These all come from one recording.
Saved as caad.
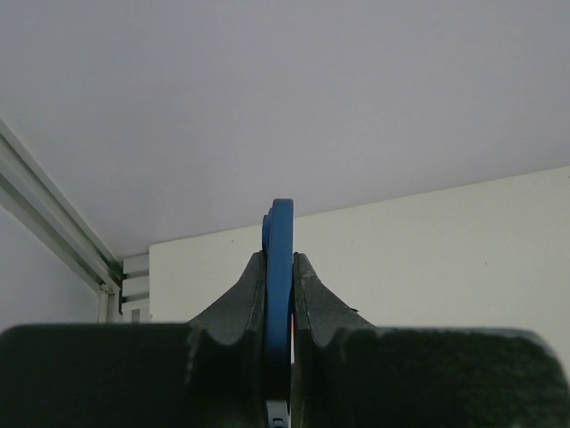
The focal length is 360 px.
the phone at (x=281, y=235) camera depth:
11.8 centimeters
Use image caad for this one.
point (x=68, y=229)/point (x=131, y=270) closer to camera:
Point (x=68, y=229)
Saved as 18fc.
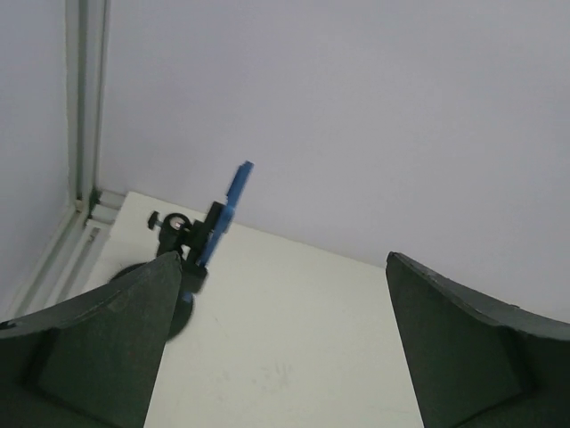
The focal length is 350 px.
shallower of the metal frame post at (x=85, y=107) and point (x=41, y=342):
Point (x=41, y=342)
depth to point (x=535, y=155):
48.9 centimeters
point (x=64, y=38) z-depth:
35.8 centimeters
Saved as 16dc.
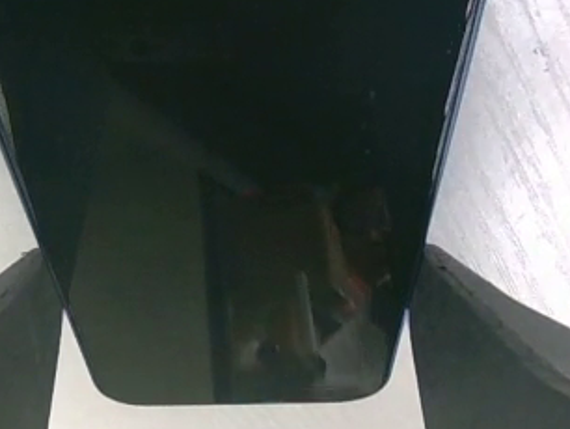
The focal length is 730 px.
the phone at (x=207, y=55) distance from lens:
10.4 centimeters
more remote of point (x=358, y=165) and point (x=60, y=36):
Point (x=358, y=165)
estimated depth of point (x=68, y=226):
12.9 centimeters
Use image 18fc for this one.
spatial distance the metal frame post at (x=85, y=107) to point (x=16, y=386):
46.6 centimeters
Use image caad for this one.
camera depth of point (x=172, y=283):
42.0 centimeters
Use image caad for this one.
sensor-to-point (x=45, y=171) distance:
34.1 centimeters
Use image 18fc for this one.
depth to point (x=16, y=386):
6.1 centimeters
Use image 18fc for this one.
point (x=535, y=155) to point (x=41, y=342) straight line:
59.2 centimeters
